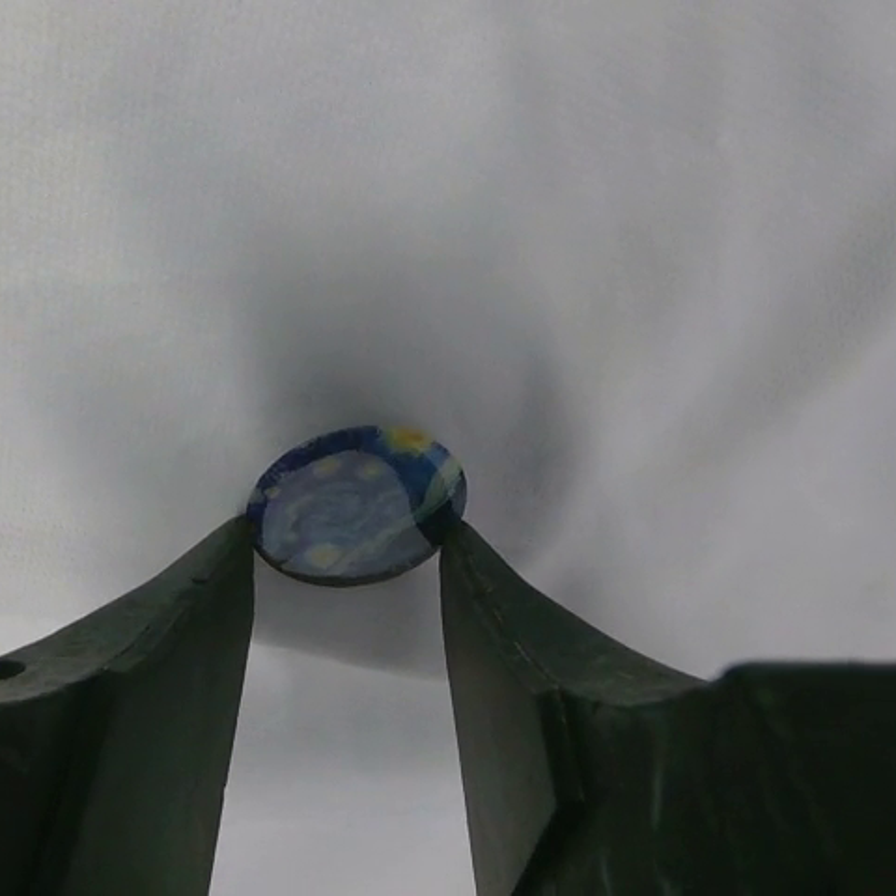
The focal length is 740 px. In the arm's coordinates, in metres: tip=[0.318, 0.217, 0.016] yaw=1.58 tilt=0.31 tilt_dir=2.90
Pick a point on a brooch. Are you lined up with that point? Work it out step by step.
Brooch: pixel (357, 504)
Going straight down, the gripper lands at: (345, 535)
Offset right in the image: about 0.002 m
Offset up in the image: about 0.012 m
Image right, in the arm's axes = (cos(yaw), sin(yaw)) = (cos(1.58), sin(1.58)) = (-0.009, 1.000)
Image up, in the arm's axes = (-sin(yaw), cos(yaw)) = (-1.000, -0.009)
Move = offset right * image right + offset up * image up = 0.002 * (-0.009, 1.000) + 0.012 * (-1.000, -0.009) = (-0.012, 0.002) m
New position = tip + move = (0.318, 0.217) + (-0.012, 0.002) = (0.306, 0.219) m
Distance to move = sqrt((-0.012)^2 + 0.002^2) = 0.012 m
Lined up (within 0.02 m)? 0.012 < 0.02, so yes
